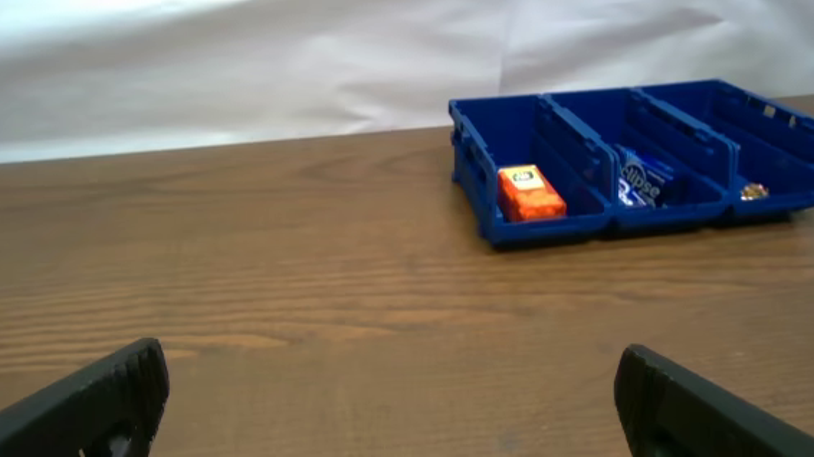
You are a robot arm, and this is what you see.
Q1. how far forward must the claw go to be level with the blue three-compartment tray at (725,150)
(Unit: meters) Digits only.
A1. 0.295

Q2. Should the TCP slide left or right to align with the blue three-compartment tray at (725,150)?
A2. right

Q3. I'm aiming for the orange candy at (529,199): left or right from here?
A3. right

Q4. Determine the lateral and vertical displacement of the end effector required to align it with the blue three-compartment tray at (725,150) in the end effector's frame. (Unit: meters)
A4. right by 0.256, down by 0.056

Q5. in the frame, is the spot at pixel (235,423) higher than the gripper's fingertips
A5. no

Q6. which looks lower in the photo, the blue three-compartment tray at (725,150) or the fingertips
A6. the fingertips

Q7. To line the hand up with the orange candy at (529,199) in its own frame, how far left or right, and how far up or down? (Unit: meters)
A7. right by 0.104, down by 0.097

